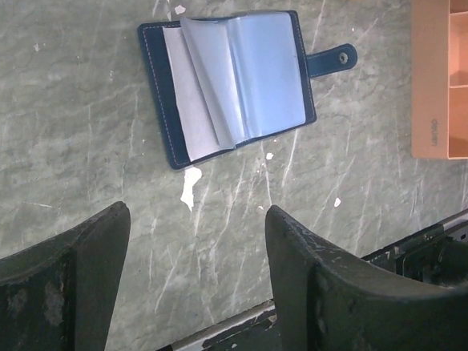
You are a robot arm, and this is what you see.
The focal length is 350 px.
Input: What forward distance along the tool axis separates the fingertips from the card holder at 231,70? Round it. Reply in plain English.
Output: Around 15cm forward.
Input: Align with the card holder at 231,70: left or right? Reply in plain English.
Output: Right, that's it.
